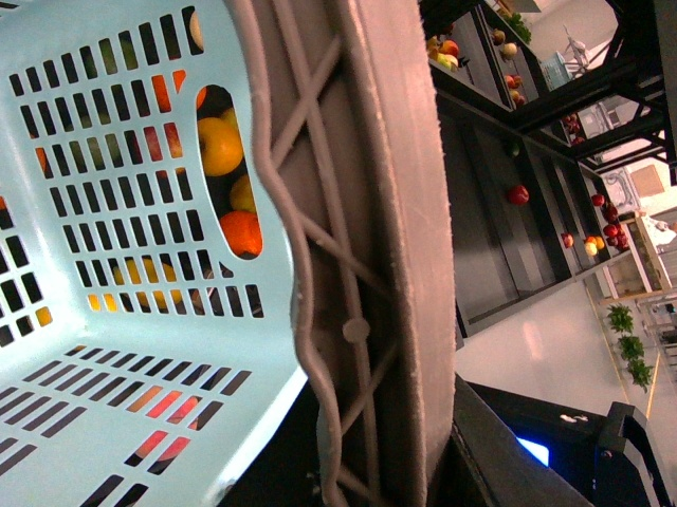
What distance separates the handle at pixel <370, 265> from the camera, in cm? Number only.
6.8
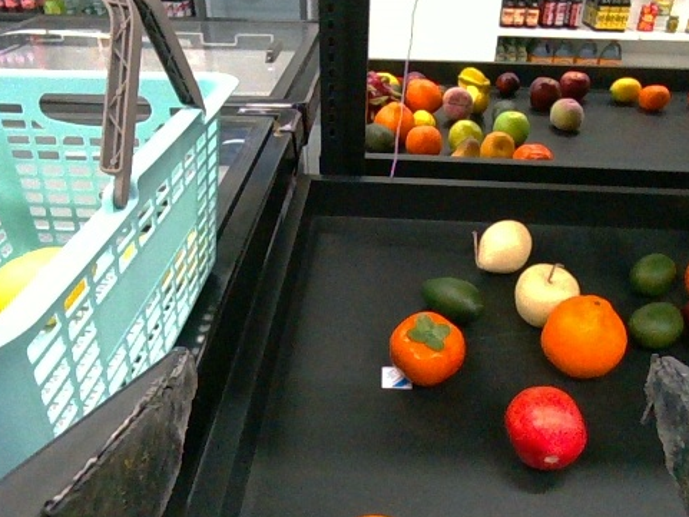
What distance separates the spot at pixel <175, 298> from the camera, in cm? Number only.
46.3
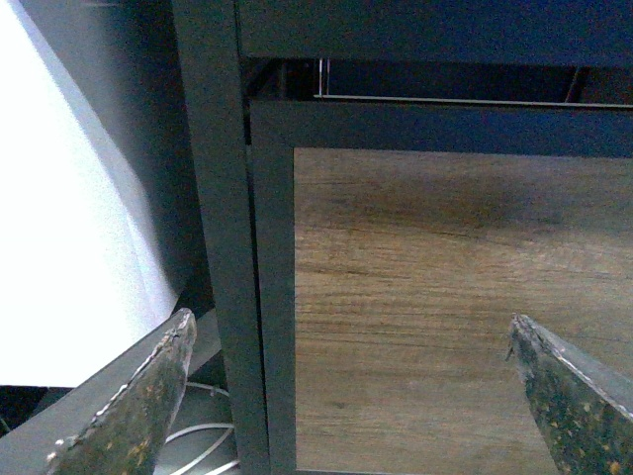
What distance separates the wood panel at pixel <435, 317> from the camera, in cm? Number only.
30.5
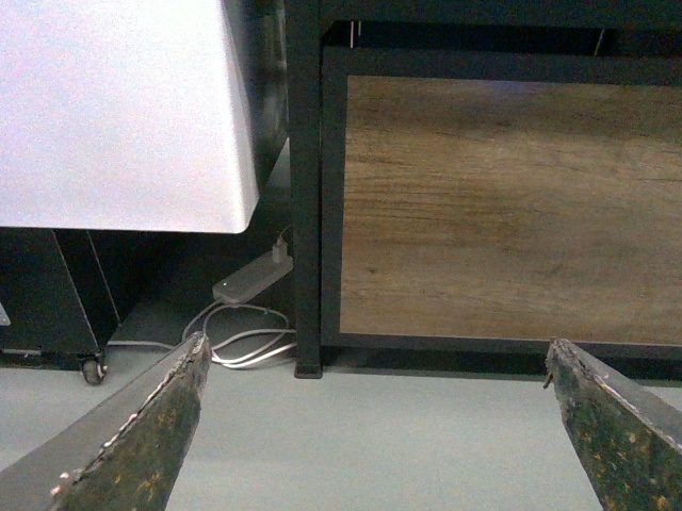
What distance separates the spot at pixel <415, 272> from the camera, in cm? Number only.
61.3
